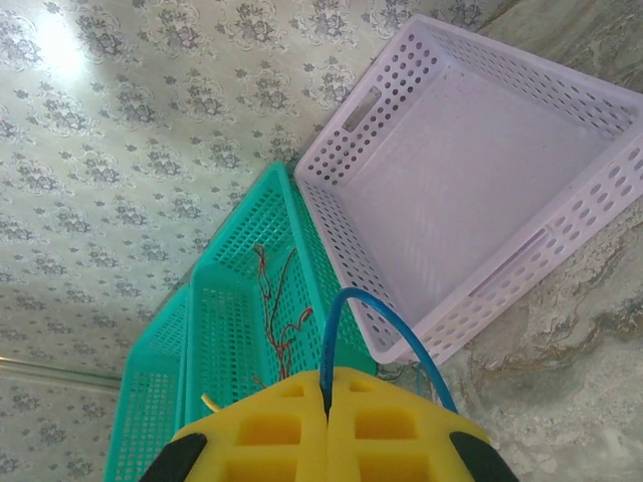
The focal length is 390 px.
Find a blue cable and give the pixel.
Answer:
(354,292)

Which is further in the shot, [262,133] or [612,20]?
[262,133]

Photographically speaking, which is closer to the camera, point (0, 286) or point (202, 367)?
point (202, 367)

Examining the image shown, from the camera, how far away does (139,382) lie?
29.10 inches

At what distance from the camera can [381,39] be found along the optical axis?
491mm

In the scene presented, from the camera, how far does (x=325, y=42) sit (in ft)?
1.585

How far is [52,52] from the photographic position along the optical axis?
441 mm

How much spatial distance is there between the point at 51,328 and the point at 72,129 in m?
0.469

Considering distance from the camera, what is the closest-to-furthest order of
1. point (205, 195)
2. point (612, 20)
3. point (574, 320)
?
point (574, 320), point (612, 20), point (205, 195)

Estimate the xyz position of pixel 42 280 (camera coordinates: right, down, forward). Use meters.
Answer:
(-0.491, 0.069, 0.681)

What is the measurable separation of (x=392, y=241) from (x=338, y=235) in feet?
0.214

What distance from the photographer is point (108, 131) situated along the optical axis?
515 mm

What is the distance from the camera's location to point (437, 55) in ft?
1.640

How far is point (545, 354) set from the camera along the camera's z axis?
299 millimetres

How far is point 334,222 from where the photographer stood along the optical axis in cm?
49.2

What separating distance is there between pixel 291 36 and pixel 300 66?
3.8 cm

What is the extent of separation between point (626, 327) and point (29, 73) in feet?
2.080

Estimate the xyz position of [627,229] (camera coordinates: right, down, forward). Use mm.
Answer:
(226, -9, 288)
